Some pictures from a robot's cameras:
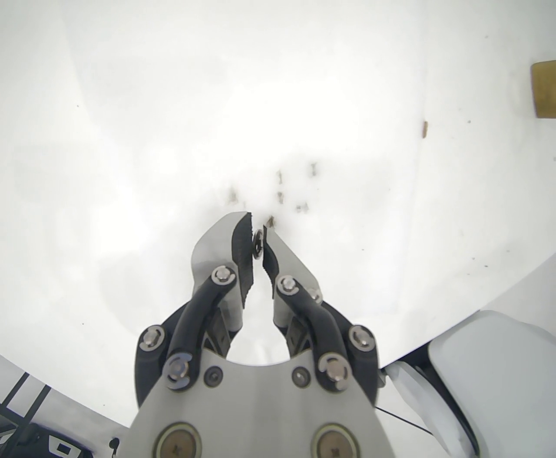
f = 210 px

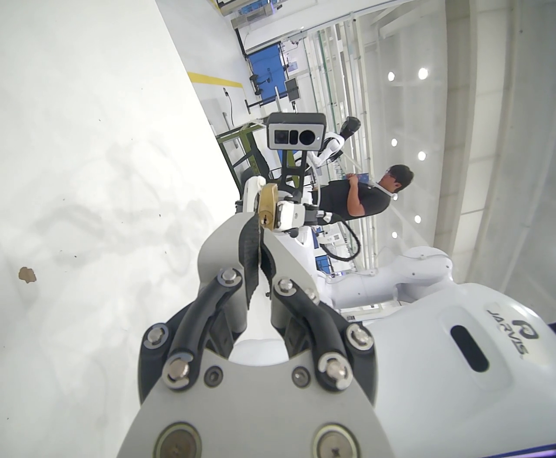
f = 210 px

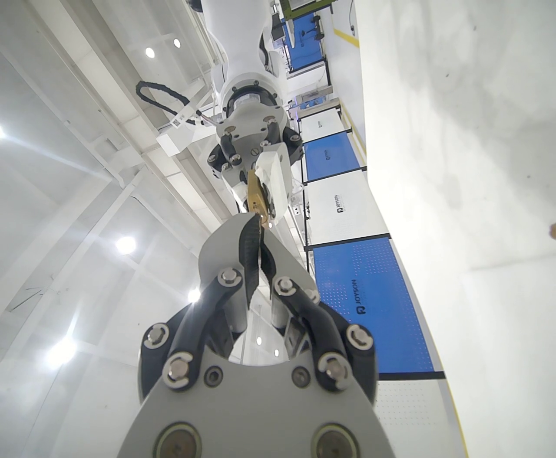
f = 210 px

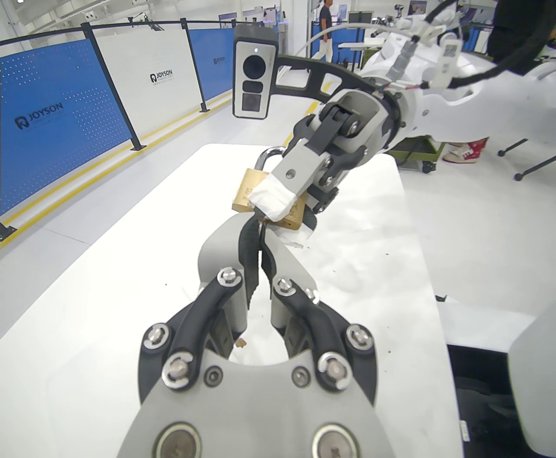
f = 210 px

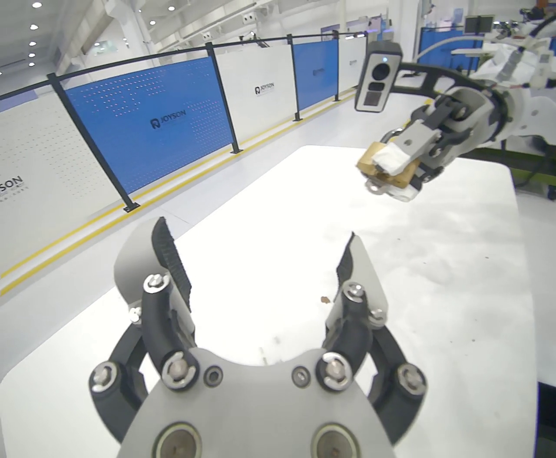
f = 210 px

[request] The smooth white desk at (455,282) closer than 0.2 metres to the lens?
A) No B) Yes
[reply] A
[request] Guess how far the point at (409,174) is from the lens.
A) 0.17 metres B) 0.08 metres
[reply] A
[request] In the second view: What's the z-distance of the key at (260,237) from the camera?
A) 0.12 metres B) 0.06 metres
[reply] A
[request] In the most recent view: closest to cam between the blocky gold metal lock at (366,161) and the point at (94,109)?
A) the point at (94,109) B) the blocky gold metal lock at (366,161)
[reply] B
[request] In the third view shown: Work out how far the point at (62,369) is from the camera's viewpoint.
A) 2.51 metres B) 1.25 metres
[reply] A
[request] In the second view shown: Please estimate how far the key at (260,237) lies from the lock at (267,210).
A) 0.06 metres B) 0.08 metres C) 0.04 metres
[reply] C
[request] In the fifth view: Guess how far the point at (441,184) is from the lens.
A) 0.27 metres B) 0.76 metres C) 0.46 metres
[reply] C
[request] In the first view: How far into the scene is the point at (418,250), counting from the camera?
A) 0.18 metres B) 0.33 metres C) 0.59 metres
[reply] A
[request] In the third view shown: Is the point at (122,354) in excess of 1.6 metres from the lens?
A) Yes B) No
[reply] A
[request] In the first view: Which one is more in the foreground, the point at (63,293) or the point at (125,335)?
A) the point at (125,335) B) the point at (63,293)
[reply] B
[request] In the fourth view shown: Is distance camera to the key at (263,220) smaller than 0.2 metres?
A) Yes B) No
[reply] A
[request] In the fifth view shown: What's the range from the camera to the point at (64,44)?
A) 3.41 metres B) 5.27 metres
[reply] A
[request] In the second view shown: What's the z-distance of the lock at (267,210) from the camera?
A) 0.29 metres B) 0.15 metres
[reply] B
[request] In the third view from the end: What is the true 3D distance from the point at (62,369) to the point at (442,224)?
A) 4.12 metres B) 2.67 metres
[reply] A
